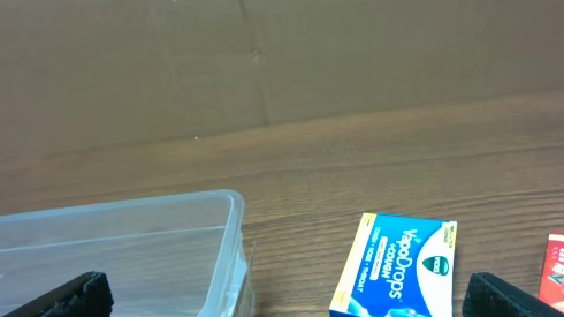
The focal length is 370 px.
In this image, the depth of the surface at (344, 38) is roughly 22.1 in.
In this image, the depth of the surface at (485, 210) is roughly 14.2 in.
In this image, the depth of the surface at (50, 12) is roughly 22.7 in.
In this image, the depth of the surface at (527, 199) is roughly 14.3 in.
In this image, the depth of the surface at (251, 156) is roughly 21.8 in.
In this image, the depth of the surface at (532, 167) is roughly 16.0 in.
